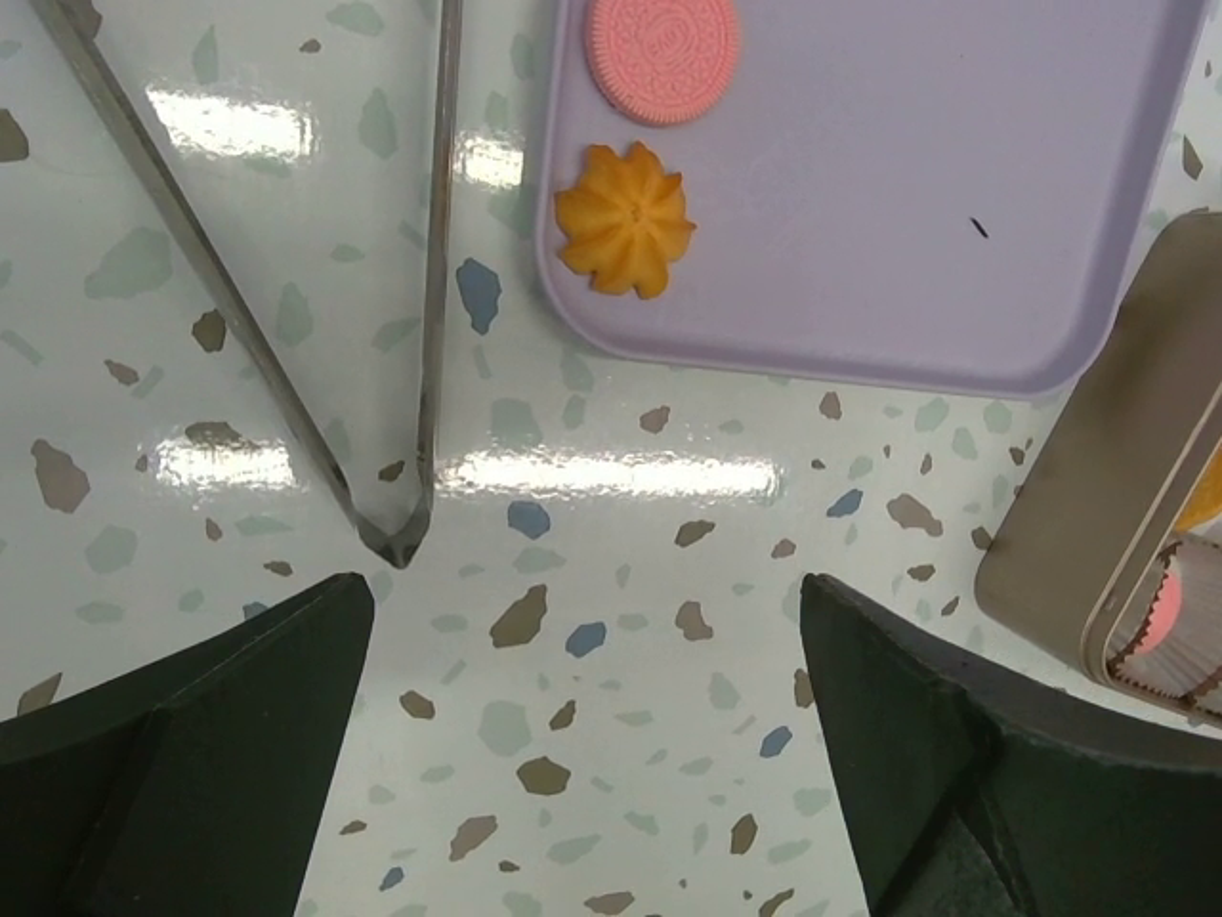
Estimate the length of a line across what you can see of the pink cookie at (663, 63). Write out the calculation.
Physical span ≈ 4.3 cm
Endpoints: (590, 63), (736, 63)
Span in pixels = 736 - 590 = 146 px
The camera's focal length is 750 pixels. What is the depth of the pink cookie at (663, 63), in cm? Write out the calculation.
Distance = focal length × physical span / span in pixels = 750 × 4.3 / 146 = 22.1 cm
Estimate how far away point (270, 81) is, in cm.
19.0
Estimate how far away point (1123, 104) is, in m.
0.263
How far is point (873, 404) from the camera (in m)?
0.273
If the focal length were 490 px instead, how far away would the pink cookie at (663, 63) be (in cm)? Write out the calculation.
Distance = focal length × physical span / span in pixels = 490 × 4.3 / 146 = 14.4 cm
